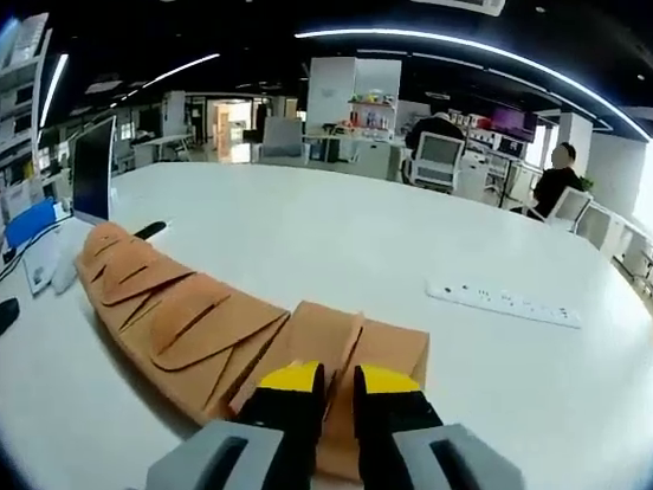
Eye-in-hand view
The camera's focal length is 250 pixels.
Out of the table at (311, 229) and the white power strip at (503, 302), closest to the camera is the white power strip.
The z-distance from the camera to the point at (178, 311) is 15.1 cm.
The point at (179, 256) is at a depth of 36.4 cm.
From the camera's viewpoint, the farther of the point at (285, 121) and the point at (399, 288) is the point at (285, 121).
The distance between the lens and the point at (541, 153) is 347.2 cm.
Of the two, the point at (322, 78) and the point at (382, 374), the one nearest the camera is the point at (382, 374).
